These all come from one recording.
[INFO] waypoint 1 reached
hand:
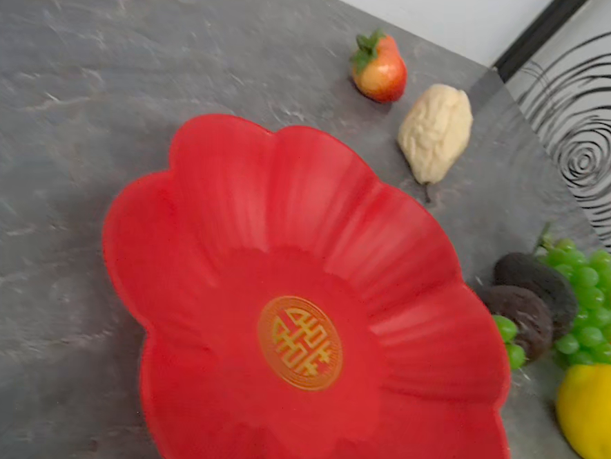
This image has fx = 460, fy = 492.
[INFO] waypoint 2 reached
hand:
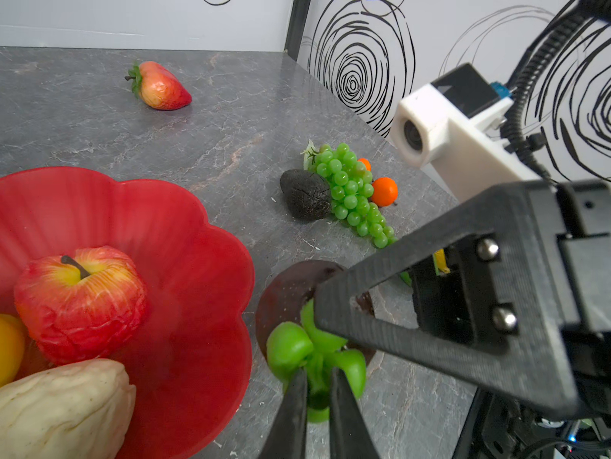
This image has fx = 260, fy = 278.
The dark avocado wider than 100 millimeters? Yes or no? no
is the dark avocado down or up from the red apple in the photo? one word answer up
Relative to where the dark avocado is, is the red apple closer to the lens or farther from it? closer
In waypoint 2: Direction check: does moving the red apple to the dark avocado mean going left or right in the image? right
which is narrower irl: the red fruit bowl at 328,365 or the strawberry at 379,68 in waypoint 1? the strawberry
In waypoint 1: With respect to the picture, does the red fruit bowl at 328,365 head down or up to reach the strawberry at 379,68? up
